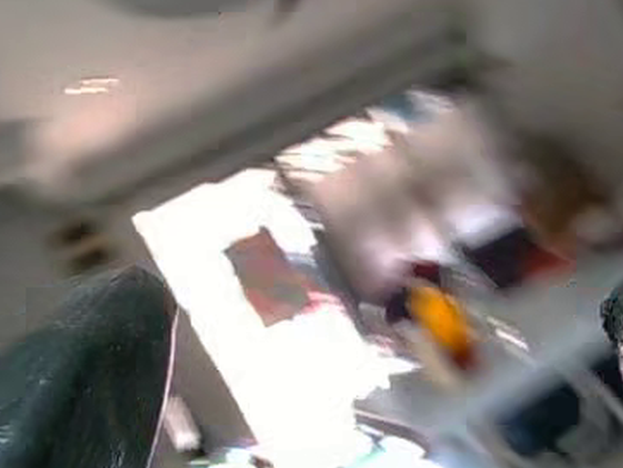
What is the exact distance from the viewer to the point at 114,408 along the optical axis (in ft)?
0.248

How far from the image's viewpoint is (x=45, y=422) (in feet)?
0.212

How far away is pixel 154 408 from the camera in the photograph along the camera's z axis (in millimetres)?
87

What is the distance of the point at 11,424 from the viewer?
6.3cm
